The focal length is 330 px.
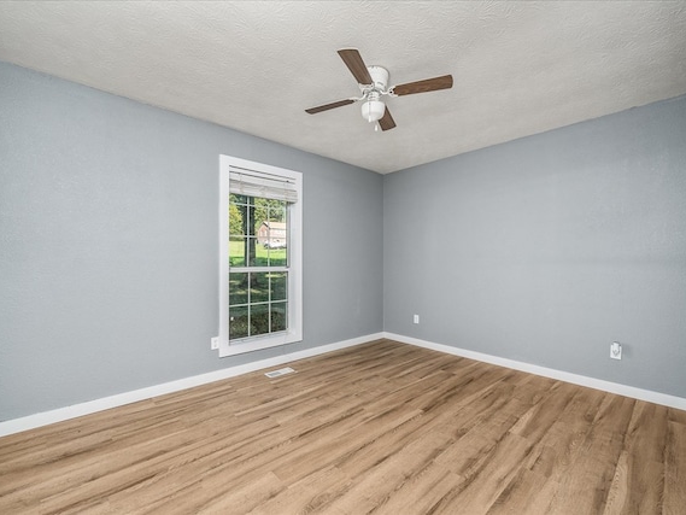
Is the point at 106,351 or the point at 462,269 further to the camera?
the point at 462,269

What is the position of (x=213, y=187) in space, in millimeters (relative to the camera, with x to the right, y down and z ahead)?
(-1299, -705, 3294)

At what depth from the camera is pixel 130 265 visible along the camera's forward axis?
279 cm

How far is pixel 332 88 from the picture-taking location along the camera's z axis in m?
2.59

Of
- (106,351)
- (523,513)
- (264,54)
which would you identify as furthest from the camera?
(106,351)

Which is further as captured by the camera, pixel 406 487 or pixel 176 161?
pixel 176 161

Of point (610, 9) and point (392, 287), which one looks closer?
point (610, 9)

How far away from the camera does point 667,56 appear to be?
7.21ft

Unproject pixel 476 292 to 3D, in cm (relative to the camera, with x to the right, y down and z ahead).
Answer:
(166, 43, 407)

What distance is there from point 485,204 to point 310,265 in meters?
2.28

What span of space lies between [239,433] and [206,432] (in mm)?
239

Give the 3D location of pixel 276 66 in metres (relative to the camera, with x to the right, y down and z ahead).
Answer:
(-0.47, -1.35, 2.32)

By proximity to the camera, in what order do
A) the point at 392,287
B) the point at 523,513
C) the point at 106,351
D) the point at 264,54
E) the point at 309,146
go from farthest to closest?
1. the point at 392,287
2. the point at 309,146
3. the point at 106,351
4. the point at 264,54
5. the point at 523,513

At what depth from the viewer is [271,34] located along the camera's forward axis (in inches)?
78.0

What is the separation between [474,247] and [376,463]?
290cm

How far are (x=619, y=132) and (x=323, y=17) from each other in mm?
2937

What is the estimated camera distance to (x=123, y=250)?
9.05 feet

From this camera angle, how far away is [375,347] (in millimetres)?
4561

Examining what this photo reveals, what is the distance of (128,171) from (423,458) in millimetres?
3151

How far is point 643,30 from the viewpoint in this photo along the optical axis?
1951 mm

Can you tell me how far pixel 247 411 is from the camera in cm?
263

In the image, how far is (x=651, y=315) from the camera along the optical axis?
2860 mm

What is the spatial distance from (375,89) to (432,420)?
8.17 ft
